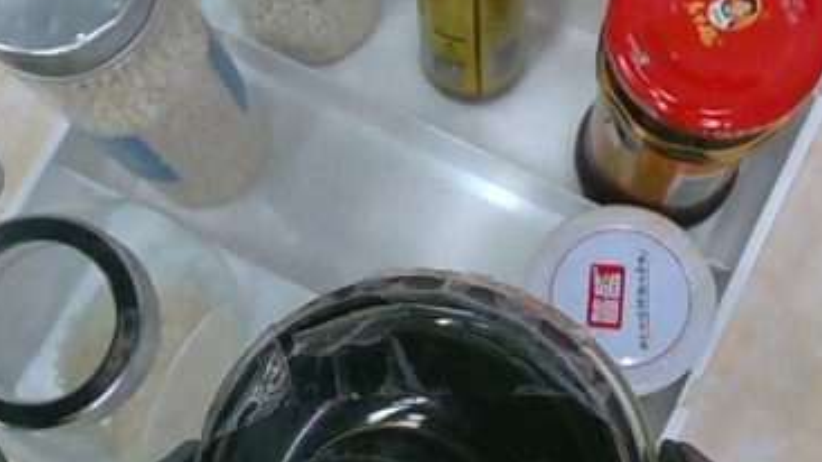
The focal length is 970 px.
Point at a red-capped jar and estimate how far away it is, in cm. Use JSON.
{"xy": [717, 23], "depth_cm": 27.9}
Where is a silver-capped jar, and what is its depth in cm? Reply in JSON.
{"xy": [70, 1], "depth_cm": 26.8}
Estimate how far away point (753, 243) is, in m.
0.369
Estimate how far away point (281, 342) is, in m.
0.123
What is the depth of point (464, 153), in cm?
41.1
